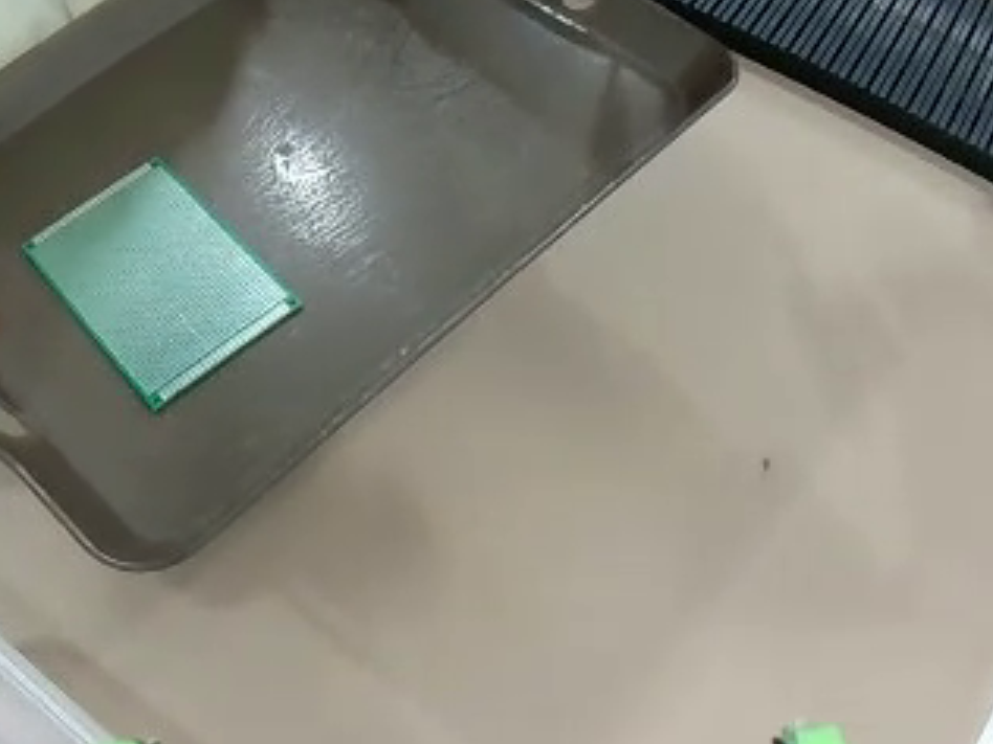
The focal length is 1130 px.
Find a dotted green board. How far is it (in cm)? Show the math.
Location: (164, 287)
Opposite edges: (89, 335), (224, 226)
Apparent size = √((224 - 89)² + (335 - 226)²) = 174 px
Real size ≈ 8.5 cm
Depth = focal length × real size / apparent size = 1130 × 8.5 / 174 = 55.2 cm
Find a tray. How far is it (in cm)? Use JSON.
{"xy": [394, 111], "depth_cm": 57.9}
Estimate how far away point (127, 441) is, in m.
0.492
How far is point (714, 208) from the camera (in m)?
0.717
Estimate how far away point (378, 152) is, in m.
0.566
